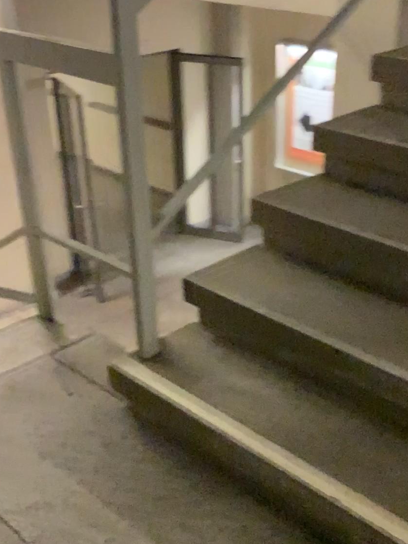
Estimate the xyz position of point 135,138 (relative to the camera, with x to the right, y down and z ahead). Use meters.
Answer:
(-0.16, -0.32, 1.89)

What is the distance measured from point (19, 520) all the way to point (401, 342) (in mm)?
1011

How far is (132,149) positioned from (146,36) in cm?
240

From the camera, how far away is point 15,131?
2428 millimetres

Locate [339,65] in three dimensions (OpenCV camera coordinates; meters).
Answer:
(0.70, -1.07, 4.09)

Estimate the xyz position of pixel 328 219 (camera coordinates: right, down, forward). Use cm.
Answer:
(35, -15, 219)

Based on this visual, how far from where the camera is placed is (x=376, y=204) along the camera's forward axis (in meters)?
2.31

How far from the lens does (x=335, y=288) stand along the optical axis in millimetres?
2176

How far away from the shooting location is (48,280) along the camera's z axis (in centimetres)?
256

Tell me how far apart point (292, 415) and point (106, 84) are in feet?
3.26

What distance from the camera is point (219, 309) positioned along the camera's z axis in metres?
2.18

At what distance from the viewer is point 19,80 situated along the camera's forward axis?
236 cm

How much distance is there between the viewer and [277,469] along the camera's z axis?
1738 mm

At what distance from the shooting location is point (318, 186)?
249 centimetres

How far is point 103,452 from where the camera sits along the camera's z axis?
2.04 meters

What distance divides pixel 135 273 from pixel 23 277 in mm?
1207
